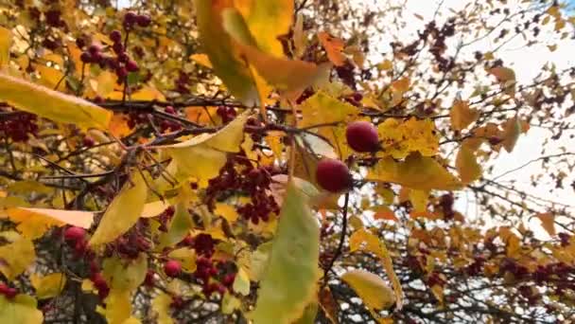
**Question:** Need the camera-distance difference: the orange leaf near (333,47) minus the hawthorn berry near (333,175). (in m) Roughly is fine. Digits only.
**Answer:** 0.25

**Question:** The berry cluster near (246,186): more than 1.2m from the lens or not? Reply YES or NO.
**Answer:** NO

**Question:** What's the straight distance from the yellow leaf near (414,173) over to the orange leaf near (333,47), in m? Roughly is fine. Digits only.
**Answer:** 0.23

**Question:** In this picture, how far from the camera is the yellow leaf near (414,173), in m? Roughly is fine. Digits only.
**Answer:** 0.36

